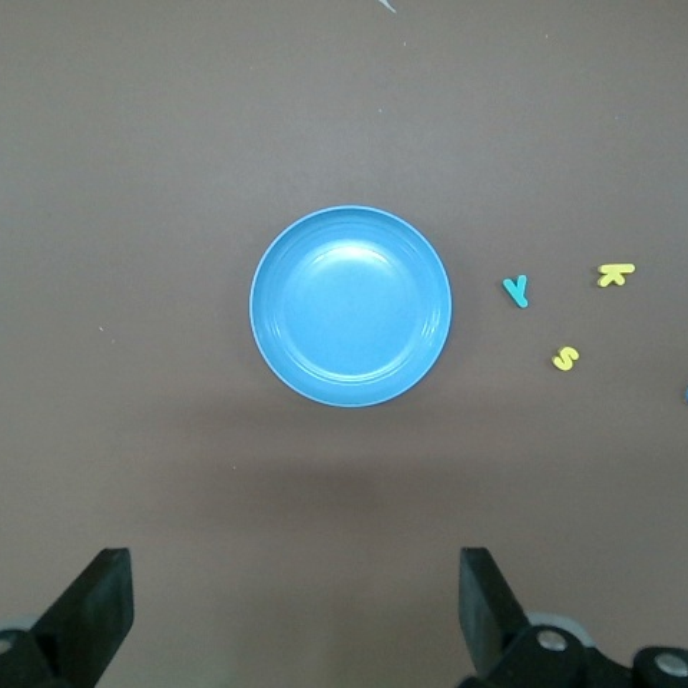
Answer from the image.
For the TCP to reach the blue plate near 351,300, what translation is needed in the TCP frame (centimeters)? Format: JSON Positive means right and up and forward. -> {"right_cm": 2.9, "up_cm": 7.7, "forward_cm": 40.7}
